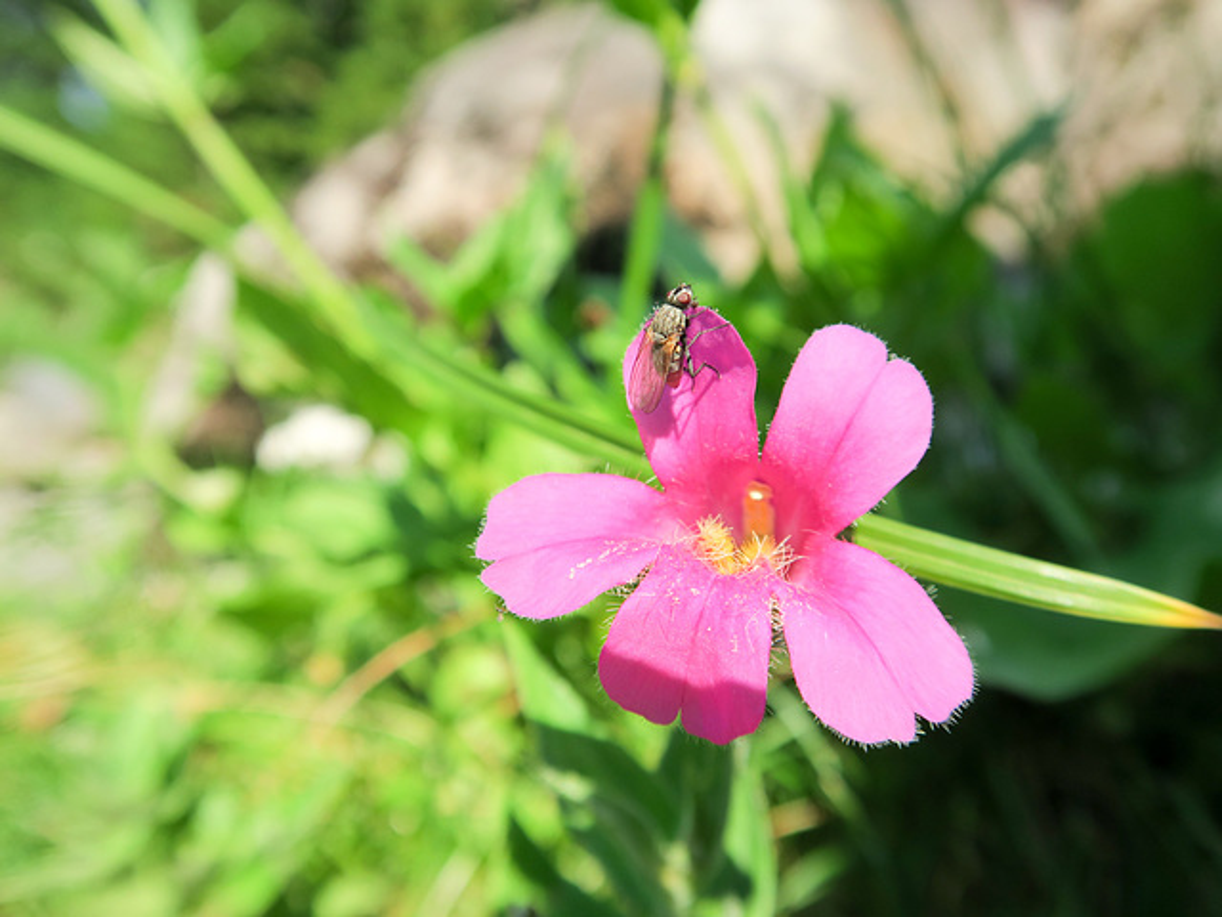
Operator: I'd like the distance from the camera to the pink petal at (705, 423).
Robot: 71 mm
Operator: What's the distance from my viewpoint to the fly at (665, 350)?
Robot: 70 mm
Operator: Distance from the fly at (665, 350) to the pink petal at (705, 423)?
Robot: 6 mm
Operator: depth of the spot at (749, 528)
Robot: 78 mm
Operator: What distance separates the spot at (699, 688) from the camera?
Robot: 62 mm
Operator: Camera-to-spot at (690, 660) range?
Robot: 64 mm
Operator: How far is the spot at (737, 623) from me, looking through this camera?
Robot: 65 mm
